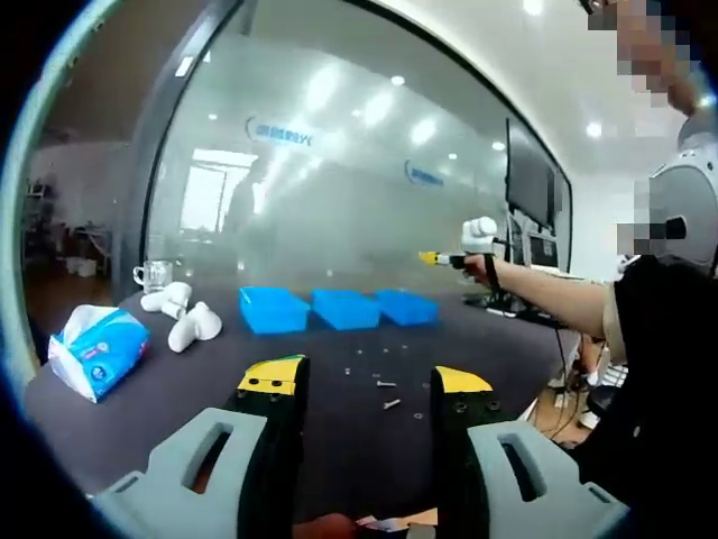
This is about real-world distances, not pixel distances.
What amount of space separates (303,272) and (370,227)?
11.96 inches

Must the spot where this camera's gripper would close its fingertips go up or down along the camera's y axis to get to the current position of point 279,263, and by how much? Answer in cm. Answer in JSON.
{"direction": "up", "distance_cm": 4.7}

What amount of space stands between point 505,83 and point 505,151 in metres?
0.66

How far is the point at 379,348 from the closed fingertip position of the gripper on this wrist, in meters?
0.31

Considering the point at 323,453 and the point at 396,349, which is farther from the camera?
the point at 396,349

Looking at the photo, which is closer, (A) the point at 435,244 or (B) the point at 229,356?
(B) the point at 229,356

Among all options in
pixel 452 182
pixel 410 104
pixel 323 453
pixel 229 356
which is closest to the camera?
pixel 323 453

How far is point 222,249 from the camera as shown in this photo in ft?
2.13

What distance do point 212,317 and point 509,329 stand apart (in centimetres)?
72.2

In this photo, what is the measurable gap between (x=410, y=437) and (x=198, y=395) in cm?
23.2

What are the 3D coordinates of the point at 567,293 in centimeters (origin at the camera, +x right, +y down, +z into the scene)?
(39.3, 6.1, 33.7)

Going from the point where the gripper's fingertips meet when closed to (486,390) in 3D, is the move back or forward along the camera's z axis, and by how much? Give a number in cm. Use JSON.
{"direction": "back", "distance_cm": 4.7}

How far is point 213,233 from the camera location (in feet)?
2.07

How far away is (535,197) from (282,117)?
1.13 m

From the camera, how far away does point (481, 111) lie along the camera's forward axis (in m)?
1.21

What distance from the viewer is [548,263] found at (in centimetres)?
124.1

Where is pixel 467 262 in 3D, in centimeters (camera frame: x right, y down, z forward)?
(21.9, 0.0, 48.0)

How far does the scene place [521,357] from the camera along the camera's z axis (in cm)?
38.2

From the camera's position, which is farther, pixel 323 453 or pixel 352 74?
pixel 352 74

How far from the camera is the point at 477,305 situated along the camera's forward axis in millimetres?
868

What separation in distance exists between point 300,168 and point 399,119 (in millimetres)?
514

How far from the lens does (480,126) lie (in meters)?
1.21

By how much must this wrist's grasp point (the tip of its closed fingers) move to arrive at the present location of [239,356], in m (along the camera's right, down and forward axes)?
(-0.186, 0.091, 0.176)

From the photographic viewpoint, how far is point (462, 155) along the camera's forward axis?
1129 mm

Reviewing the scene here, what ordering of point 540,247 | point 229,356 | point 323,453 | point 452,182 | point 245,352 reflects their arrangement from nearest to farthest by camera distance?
point 323,453
point 229,356
point 245,352
point 452,182
point 540,247

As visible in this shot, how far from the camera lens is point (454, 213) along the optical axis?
1125 millimetres

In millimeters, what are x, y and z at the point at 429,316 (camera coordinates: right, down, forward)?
(166, 140, 595)
